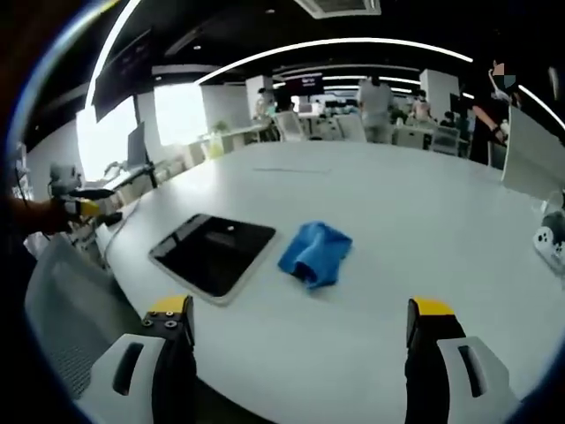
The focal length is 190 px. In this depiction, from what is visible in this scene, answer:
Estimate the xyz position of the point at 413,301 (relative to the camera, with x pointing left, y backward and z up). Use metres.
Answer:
(-0.076, -0.090, -0.053)

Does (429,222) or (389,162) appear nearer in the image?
(429,222)

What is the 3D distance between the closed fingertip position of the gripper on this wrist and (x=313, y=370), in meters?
0.086

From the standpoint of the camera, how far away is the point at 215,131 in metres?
4.043

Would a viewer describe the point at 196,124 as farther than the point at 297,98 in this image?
Yes

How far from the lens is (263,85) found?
5188 mm

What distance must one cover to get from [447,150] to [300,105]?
2.475 meters

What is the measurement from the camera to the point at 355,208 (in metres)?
0.366

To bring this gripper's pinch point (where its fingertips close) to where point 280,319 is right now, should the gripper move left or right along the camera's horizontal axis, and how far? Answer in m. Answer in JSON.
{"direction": "left", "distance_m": 0.025}

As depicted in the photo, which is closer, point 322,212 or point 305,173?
point 322,212

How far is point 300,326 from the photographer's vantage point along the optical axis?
0.171 metres

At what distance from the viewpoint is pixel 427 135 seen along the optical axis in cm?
208.1

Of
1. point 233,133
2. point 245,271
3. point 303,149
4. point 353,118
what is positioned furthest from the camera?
point 233,133

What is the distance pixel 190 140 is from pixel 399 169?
524.8cm

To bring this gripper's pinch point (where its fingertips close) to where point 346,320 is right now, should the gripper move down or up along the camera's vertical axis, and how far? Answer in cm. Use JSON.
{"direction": "down", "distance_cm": 5.4}

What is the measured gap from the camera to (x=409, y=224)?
296 millimetres

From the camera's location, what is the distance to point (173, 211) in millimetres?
452

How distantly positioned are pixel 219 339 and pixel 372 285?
18.9 cm

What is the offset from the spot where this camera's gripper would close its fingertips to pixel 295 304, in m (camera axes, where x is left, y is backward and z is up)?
(0.008, -0.069, -0.045)

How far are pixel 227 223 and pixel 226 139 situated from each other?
413.8 cm

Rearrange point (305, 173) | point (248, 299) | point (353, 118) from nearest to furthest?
point (248, 299) → point (305, 173) → point (353, 118)

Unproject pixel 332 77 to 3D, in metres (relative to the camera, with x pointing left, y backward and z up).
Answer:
(-1.336, -4.884, 4.680)

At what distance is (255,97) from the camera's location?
5490 mm

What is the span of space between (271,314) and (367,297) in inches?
4.41

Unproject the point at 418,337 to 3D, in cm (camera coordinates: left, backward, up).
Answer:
(-5.9, -5.9, -5.7)

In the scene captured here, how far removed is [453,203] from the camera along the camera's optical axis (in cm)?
33.7

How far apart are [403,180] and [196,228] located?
0.555 meters
